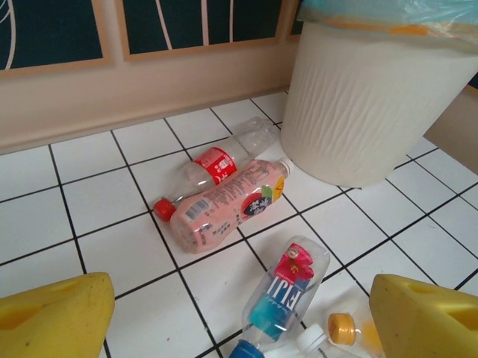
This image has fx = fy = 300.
If air were blown at the bin near <373, 97> from the outside inward toward the photo's middle, which way would the bin near <373, 97> be pushed, left or right?
Answer:
left
If the camera pans steadily, which direction, left or right, makes the bin near <373, 97> drop out of view soonest?
Answer:
left
